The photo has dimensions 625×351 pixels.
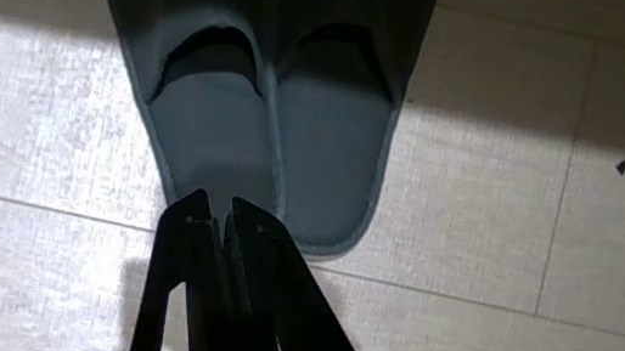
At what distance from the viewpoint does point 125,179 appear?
53.6cm

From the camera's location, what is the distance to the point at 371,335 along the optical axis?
1.818 feet

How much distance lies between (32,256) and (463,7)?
345mm

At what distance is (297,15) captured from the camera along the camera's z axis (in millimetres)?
511

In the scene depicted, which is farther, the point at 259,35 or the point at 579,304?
the point at 579,304

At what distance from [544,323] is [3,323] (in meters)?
0.375

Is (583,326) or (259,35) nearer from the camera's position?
(259,35)

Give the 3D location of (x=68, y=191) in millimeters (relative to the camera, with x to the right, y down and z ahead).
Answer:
(-168, 10, 528)

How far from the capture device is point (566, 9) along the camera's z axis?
59.6cm

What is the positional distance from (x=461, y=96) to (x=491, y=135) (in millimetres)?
34

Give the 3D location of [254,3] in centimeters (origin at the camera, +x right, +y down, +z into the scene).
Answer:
(-3.8, -10.9, 51.1)

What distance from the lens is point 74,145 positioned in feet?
1.745

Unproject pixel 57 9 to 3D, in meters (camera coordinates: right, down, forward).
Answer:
(-0.177, -0.117, 0.537)

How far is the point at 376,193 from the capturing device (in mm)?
550

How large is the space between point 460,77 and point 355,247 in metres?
0.138

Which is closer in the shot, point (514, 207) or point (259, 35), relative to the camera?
point (259, 35)

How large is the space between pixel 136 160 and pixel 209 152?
0.054 metres

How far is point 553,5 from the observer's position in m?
0.595

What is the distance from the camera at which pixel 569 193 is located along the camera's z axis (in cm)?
58.7

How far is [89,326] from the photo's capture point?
0.523 m

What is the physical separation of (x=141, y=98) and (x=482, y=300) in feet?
0.895
